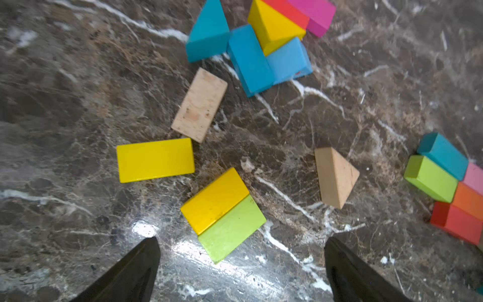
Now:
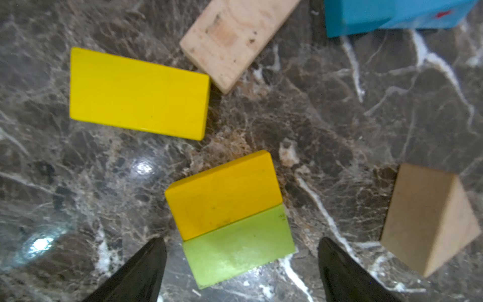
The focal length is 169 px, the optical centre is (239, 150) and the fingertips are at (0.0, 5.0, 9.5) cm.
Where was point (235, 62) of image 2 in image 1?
[201, 127]
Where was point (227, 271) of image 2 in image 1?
[229, 248]
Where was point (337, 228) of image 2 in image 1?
[292, 201]
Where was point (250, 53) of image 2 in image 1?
[208, 120]
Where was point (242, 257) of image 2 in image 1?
[235, 235]
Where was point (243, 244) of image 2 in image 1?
[234, 226]
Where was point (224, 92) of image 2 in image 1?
[200, 142]
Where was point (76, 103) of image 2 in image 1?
[123, 174]
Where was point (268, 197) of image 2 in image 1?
[240, 193]
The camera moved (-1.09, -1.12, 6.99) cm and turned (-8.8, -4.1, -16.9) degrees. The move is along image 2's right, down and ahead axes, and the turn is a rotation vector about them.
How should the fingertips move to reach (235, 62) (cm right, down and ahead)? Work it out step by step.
In image 1: (201, 127)
Lens distortion: small, but non-square pixels can throw off triangulation
Depth by eye ≈ 8.1 cm
Right of the camera ≈ -0.2 cm
Down from the camera ≈ -4.0 cm
From the fingertips = (right, down, depth) - fingertips = (-0.2, -4.0, 8.1) - (0.0, 5.0, 9.5) = (-0.2, -9.0, -1.4) cm
Between the fingers? no
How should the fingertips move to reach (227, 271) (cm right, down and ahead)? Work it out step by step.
In image 1: (229, 248)
Lens distortion: small
With the camera's turn undone = (229, 248) rotated by (8.8, 4.1, 16.9) degrees = (219, 211)
Disparity in y = 211 - 271 = -60 px
Pixels from centre = 211 - 150 = 61 px
Depth = (focal length · move down - pixels from centre · move ahead) / disparity = (169 · (-1.12) - 61 · 6.99) / (-60) = (-189.28 - 426.39) / (-60) = -615.67 / (-60) = 10.3 cm
Right of the camera ≈ -0.7 cm
Down from the camera ≈ 7.0 cm
From the fingertips = (right, down, depth) - fingertips = (-0.7, 7.0, 10.3) - (0.0, 5.0, 9.5) = (-0.7, 2.0, 0.8) cm
Between the fingers? no
